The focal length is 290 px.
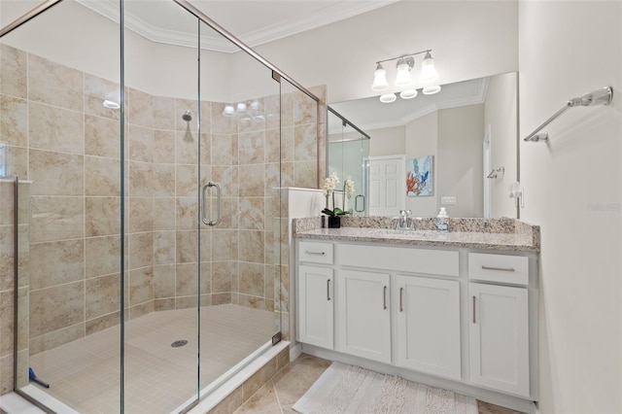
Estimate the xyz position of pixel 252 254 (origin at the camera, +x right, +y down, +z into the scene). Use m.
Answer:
(-0.42, 0.34, 2.10)

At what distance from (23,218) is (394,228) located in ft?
7.74

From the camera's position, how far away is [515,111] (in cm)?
194

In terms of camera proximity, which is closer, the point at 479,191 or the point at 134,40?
the point at 134,40

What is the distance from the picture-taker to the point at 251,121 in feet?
7.48

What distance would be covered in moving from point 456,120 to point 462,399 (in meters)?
1.84

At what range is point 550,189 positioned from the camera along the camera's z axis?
1265 mm

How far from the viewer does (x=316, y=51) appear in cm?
276

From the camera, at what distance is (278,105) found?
258 cm

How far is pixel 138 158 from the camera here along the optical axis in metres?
1.81

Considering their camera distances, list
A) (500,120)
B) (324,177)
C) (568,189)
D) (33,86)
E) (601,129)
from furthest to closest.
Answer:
(324,177) → (500,120) → (33,86) → (568,189) → (601,129)

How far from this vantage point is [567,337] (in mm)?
1057

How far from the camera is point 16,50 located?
156 cm

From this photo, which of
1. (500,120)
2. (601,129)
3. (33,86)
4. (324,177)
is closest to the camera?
(601,129)

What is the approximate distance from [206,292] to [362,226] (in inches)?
52.8

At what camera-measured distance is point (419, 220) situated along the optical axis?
2.33m

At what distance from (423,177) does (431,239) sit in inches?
29.9

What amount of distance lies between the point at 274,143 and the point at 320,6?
1.33 meters

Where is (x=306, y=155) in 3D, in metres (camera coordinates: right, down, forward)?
(-0.04, -0.47, 2.71)

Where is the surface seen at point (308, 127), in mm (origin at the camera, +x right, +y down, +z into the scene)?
(-22, -726, 2701)

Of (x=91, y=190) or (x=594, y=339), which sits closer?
(x=594, y=339)

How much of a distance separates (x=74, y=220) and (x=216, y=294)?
925 millimetres

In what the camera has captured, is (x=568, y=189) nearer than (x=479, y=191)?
Yes
